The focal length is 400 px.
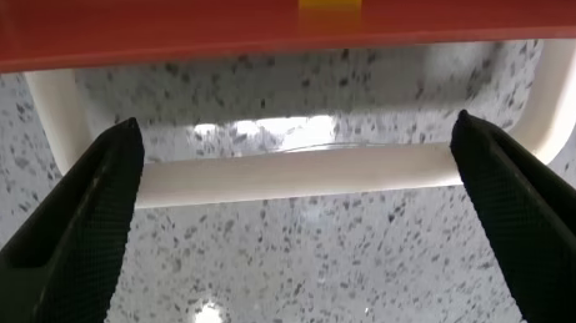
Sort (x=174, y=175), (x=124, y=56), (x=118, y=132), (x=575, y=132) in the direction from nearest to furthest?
(x=124, y=56)
(x=118, y=132)
(x=174, y=175)
(x=575, y=132)

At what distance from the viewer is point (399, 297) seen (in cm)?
20.2

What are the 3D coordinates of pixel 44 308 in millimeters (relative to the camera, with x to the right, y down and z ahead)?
(-39, 24, 63)

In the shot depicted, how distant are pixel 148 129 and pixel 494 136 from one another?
11.1 cm

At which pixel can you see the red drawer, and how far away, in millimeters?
(249,4), 115 millimeters

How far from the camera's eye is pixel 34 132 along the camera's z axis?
0.141 metres

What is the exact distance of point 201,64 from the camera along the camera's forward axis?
0.448ft

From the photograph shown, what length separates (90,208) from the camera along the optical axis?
8.0 centimetres

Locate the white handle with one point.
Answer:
(300, 172)

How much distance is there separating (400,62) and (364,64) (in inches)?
0.52

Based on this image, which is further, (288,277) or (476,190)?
(288,277)

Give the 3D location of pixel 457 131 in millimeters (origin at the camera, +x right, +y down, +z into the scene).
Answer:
(47, -8, 115)

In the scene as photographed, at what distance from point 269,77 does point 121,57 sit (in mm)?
67

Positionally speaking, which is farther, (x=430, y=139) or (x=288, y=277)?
(x=288, y=277)

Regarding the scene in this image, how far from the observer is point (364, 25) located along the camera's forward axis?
0.291 ft

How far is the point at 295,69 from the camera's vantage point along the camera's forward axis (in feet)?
0.463

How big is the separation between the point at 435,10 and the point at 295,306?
149 mm

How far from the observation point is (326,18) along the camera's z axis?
95 millimetres

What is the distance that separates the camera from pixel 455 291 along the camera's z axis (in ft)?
0.669
